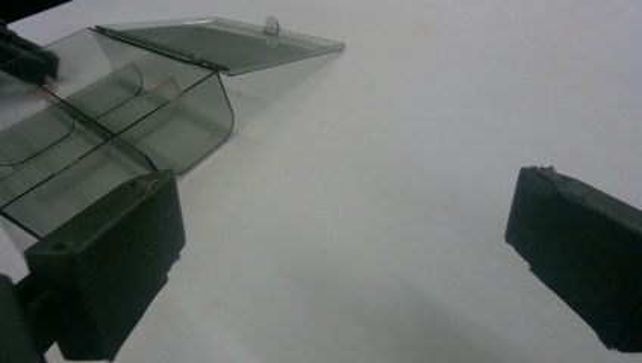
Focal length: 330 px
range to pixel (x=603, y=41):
0.234 metres
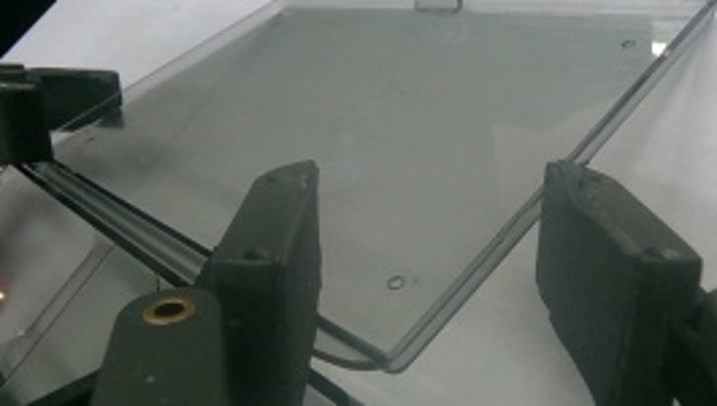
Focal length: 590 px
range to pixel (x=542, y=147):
0.138 metres
